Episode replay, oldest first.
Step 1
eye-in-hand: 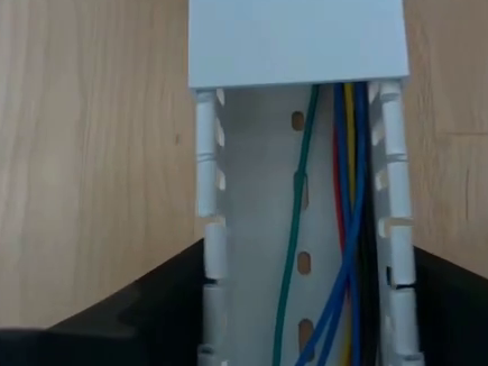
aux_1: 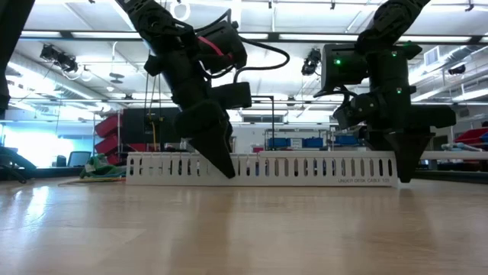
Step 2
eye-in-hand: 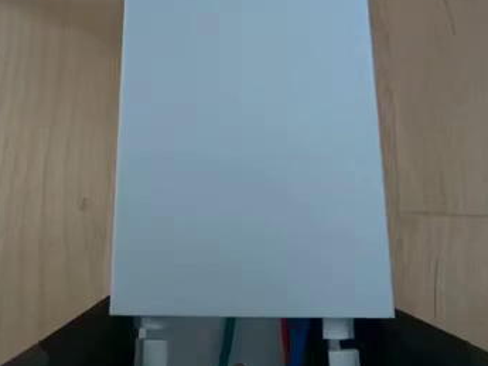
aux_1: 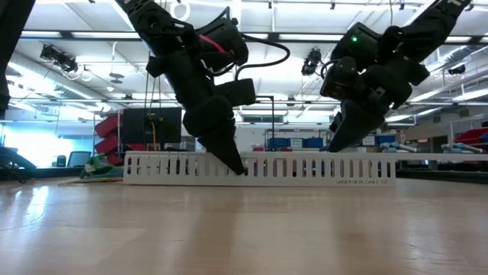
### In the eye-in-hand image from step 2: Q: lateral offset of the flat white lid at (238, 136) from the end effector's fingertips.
Left 0.3cm

